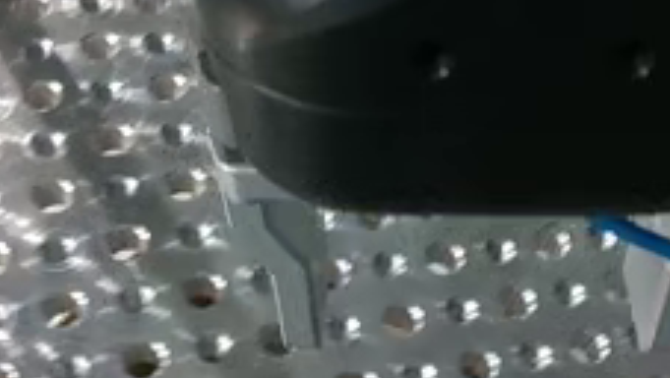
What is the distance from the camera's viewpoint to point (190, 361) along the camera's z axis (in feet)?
0.917

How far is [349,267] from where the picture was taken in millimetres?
303

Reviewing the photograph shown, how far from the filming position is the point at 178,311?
28.9cm

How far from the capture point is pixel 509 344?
29.3 cm

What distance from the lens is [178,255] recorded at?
30.1 centimetres

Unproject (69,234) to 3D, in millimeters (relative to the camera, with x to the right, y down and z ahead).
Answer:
(-85, 15, 300)

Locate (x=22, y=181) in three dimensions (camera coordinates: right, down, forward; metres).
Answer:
(-0.103, -0.002, 0.309)

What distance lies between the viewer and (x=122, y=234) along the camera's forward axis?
11.88 inches

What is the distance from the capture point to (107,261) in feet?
0.973

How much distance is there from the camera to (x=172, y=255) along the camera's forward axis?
300mm

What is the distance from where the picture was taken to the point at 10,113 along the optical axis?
12.74 inches
